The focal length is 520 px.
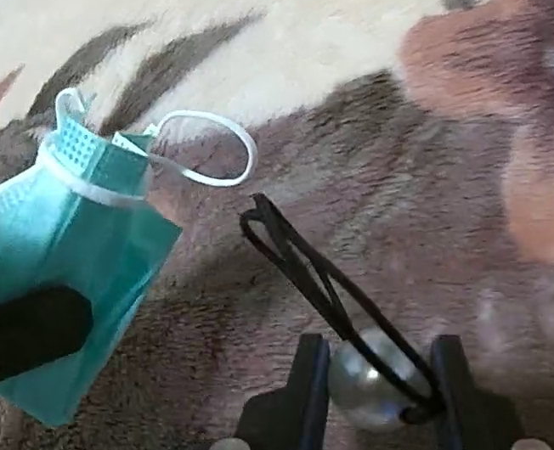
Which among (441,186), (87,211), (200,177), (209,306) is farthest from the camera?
(200,177)

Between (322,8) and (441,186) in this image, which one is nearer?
(441,186)

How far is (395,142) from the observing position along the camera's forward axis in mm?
219

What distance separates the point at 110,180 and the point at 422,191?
0.132m

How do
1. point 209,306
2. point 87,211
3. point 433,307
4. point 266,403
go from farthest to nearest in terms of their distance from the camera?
point 209,306 > point 433,307 > point 87,211 > point 266,403

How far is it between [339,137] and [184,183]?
7.8cm

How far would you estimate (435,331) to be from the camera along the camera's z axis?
178 mm

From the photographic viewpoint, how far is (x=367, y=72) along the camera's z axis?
0.238m

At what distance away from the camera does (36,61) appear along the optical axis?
35.2cm

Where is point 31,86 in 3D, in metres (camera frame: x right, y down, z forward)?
(-0.177, -0.096, 0.332)

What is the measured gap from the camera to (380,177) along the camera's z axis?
21.7 centimetres

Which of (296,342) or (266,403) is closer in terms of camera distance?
(266,403)

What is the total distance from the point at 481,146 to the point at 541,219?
0.135ft

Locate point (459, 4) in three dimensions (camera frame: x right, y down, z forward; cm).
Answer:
(8.8, -11.2, 23.5)

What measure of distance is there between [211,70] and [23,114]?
0.459 ft

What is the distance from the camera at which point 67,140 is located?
118 mm

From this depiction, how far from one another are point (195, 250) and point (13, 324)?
127mm

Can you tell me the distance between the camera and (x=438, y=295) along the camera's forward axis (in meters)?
0.185

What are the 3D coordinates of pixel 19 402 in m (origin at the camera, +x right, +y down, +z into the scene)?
(-0.077, 0.050, 0.134)

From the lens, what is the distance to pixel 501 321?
0.559ft

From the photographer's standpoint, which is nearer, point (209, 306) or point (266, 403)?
point (266, 403)

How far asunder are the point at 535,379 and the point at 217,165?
0.169 metres

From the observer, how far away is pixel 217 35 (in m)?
0.281
